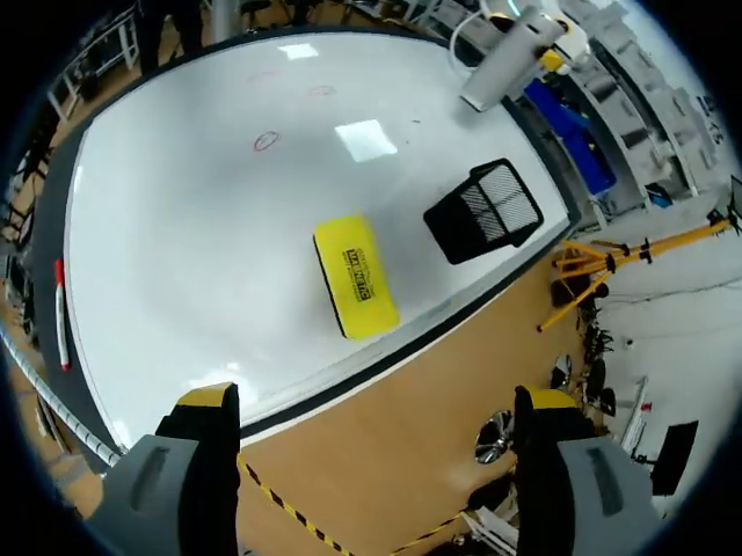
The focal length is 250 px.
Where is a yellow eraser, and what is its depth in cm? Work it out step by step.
Position in the image: (366, 313)
Opposite edges: (337, 219), (373, 334)
Apparent span = √((373 − 337)² + (334 − 219)²) = 121 px
Physical span ≈ 10.6 cm
Distance = focal length × physical span / apparent span = 250 × 10.6 / 121 = 21.9 cm
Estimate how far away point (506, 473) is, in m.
1.17
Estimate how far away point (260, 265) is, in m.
0.21
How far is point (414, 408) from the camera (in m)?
1.04
